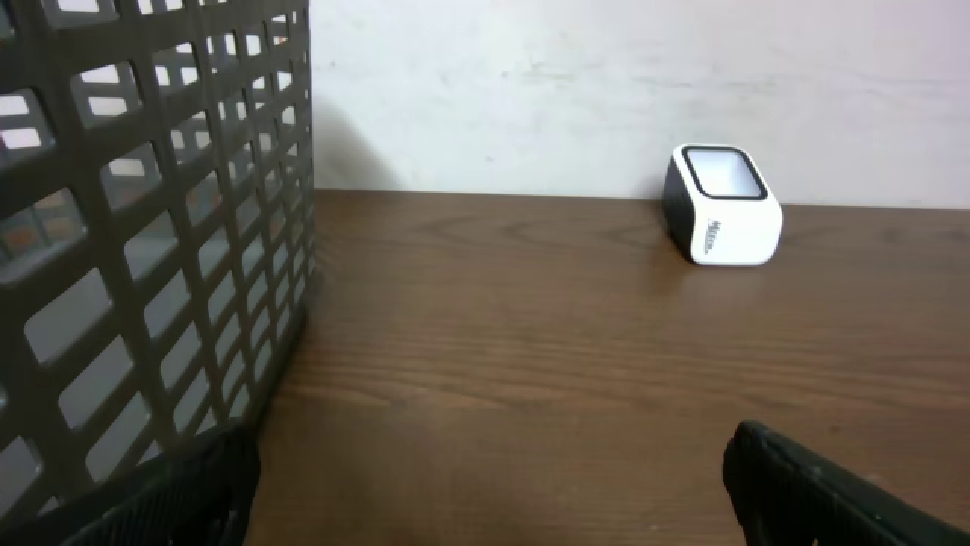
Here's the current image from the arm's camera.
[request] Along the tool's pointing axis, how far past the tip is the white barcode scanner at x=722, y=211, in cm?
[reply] 37.5
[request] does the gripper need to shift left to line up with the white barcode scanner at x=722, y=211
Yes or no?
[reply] no
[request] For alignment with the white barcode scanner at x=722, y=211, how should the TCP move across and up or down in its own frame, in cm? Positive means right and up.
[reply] [22.1, -8.0]
